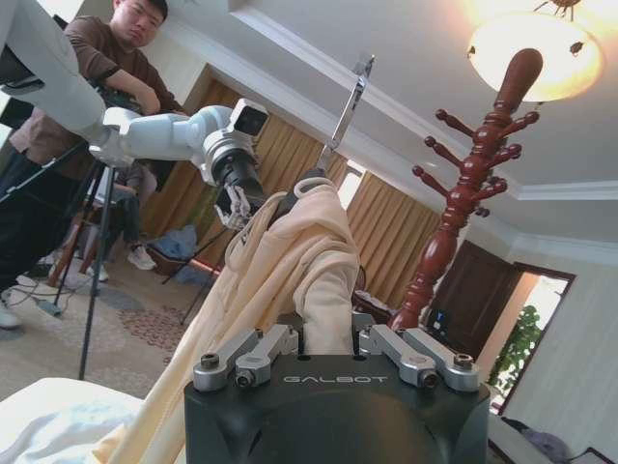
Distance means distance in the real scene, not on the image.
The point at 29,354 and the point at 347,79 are 10 feet apart.
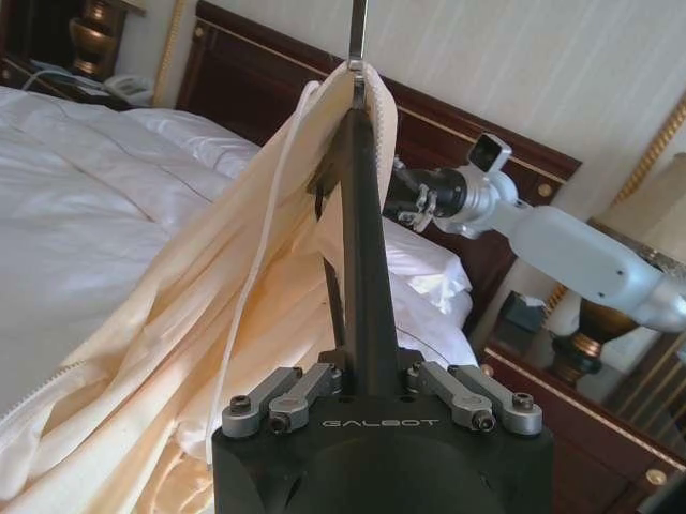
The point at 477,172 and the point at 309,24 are 6 feet apart.
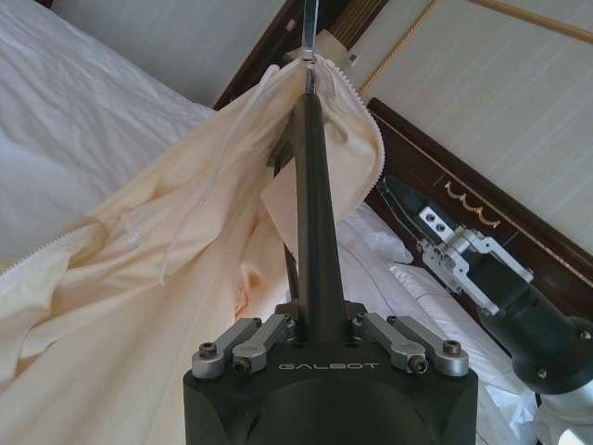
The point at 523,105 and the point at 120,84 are 6 feet apart.
